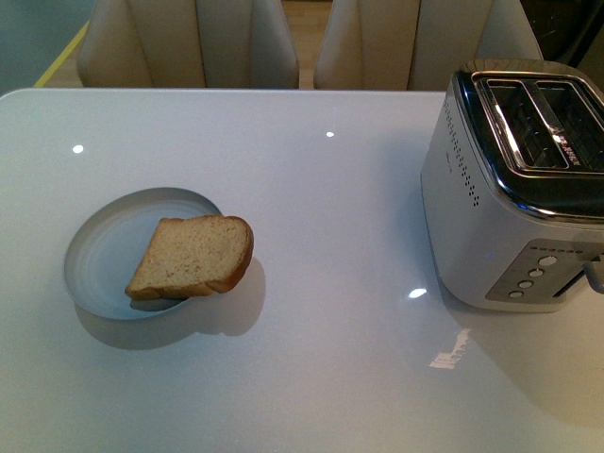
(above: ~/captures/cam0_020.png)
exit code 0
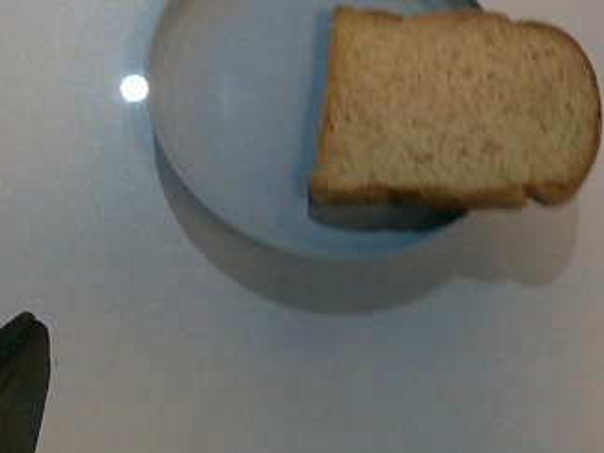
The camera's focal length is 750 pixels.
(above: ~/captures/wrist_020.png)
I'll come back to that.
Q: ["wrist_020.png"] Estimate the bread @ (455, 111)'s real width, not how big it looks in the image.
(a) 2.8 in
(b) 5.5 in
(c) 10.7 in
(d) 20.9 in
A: (b)
